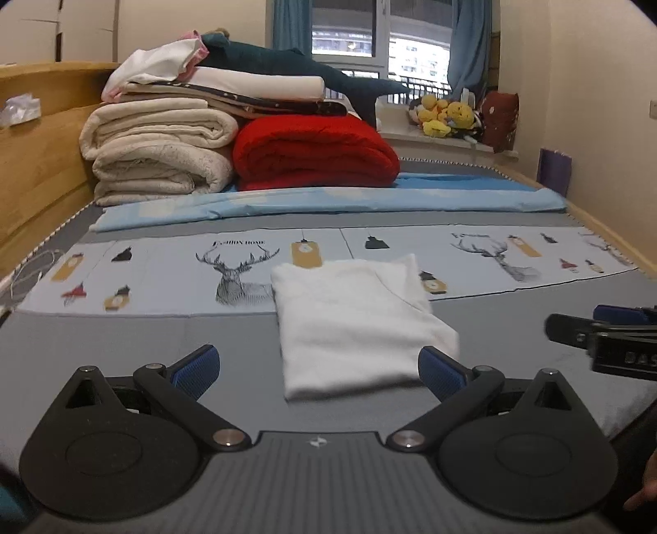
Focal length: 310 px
Question: How far away does the white garment at pixel (x=353, y=321) sit from the point where this was shot?
(1) 16.5 inches
(2) 9.3 inches
Answer: 1

Question: Depth comparison between the spot at (x=164, y=360) and the light blue sheet at pixel (x=329, y=201): which is farther?
(1) the spot at (x=164, y=360)
(2) the light blue sheet at pixel (x=329, y=201)
Answer: 2

Question: How far is the red blanket at pixel (x=316, y=152) from where the picture was taken?
(1) 79.0 inches
(2) 163.5 inches
(3) 38.2 inches
Answer: 3

Question: At what distance from the camera does the spot at (x=358, y=147) appear?
(1) 38.3 inches
(2) 17.9 inches
(3) 26.2 inches
Answer: 1

Question: does the spot at (x=206, y=283) sit closer to the lens than the spot at (x=219, y=105) does
(1) Yes
(2) No
Answer: 1

Question: What's the length of the vector from the white garment at pixel (x=353, y=321) to the red blanket at pixel (x=316, y=152)?
(1) 18.8 inches
(2) 8.1 inches
(3) 12.3 inches
(4) 28.7 inches
Answer: 4

Question: Which one is less deep in the scene, the spot at (x=300, y=207) or the spot at (x=342, y=378)?
(1) the spot at (x=300, y=207)
(2) the spot at (x=342, y=378)
Answer: 2

Question: Based on this photo, what's the distance between the spot at (x=219, y=105) and the light blue sheet at pixel (x=329, y=201)?
(1) 32.5 inches
(2) 21.4 inches
Answer: 2

